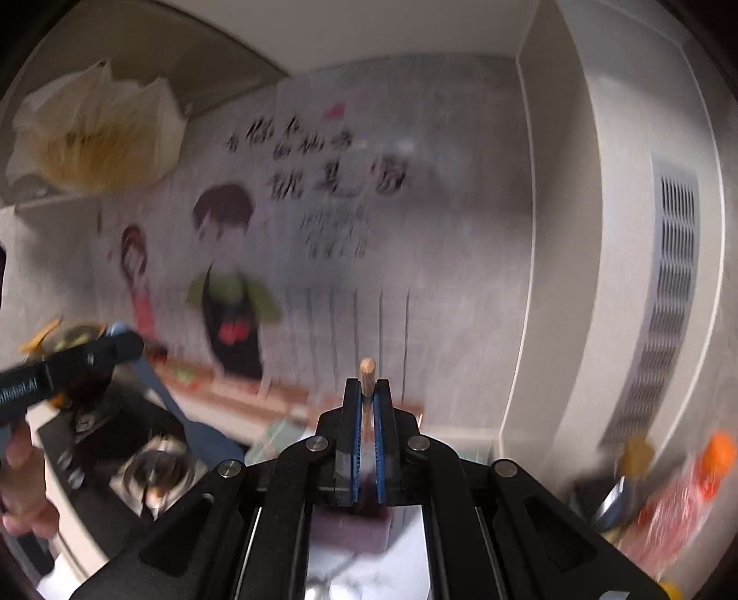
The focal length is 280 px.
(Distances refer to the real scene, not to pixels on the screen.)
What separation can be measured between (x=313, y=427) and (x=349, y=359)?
0.181 meters

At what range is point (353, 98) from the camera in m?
0.342

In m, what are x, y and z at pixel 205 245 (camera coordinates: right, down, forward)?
(-0.330, -0.137, 0.496)

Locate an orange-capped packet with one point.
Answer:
(711, 461)

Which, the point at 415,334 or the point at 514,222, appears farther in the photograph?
the point at 415,334

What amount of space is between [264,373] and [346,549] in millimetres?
378

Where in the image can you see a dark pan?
(69, 336)

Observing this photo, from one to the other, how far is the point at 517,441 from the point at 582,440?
5.81 inches

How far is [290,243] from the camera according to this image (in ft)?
1.456

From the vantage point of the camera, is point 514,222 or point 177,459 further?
point 177,459

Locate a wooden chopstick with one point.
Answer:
(367, 369)

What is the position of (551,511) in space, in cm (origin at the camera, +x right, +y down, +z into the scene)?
(4.5, 4.9, 4.6)

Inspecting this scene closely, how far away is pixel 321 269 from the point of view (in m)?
0.444

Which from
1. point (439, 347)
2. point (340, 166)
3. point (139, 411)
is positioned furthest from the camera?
point (139, 411)

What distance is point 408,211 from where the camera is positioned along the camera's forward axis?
14.97 inches

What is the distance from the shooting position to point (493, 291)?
0.383 m

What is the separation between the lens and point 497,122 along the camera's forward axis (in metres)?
0.303

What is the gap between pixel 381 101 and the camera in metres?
0.334

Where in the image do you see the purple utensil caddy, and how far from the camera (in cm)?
(350,526), 26.6 cm

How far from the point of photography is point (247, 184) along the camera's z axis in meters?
0.431

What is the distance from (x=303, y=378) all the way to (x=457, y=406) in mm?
289
